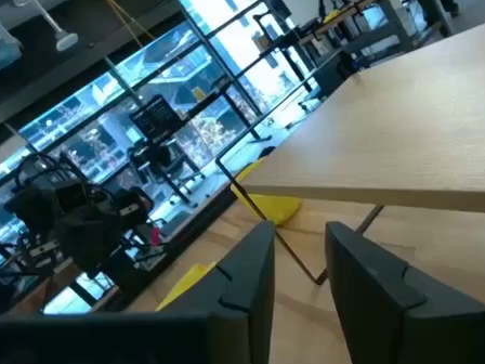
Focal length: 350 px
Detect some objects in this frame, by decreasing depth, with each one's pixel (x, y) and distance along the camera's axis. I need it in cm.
- black office chair: [159, 164], 477.0 cm
- black monitor: [157, 120], 451.5 cm
- yellow chair: [278, 209], 56.0 cm

